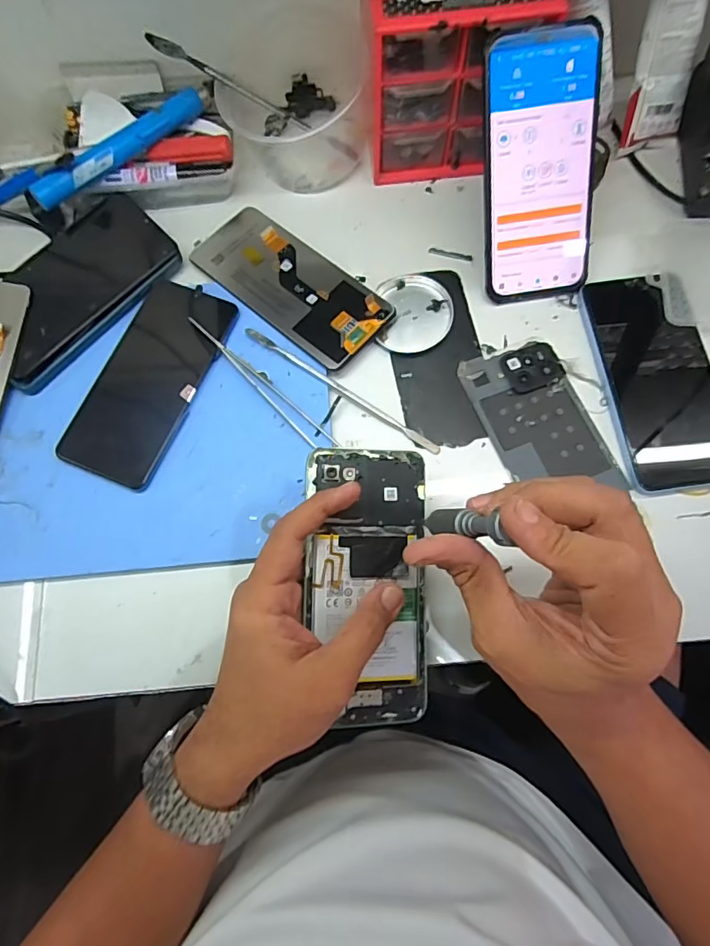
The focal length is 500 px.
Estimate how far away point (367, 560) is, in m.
0.301
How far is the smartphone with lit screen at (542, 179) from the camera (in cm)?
36.2
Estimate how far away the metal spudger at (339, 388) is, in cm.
36.9
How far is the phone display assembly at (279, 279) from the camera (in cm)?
39.4
